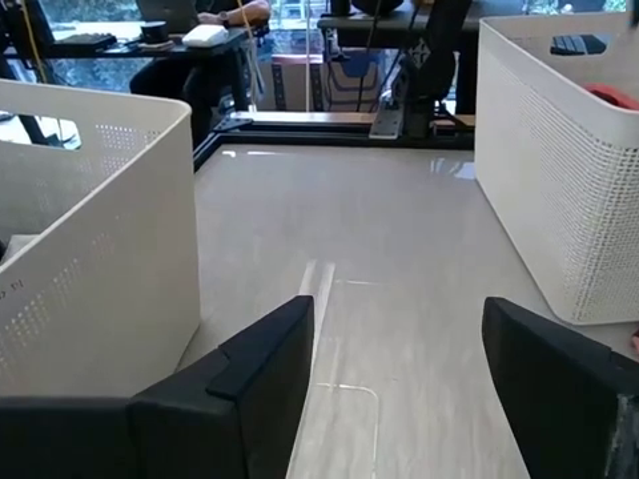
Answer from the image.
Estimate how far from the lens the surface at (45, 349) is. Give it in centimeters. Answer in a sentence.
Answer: Along the camera's viewing axis, the surface at (45, 349) is 22.1 centimeters out.
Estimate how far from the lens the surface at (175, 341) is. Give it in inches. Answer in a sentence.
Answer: Along the camera's viewing axis, the surface at (175, 341) is 15.4 inches out.
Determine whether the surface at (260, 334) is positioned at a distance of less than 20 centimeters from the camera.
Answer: Yes
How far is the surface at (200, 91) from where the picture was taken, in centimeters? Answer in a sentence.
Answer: In this image, the depth of the surface at (200, 91) is roughly 259.9 centimeters.
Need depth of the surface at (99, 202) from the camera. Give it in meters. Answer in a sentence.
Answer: The range from the camera to the surface at (99, 202) is 0.241 meters.
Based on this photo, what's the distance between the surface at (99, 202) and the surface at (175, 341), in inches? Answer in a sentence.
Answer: Between the surface at (99, 202) and the surface at (175, 341), the distance is 7.3 inches.
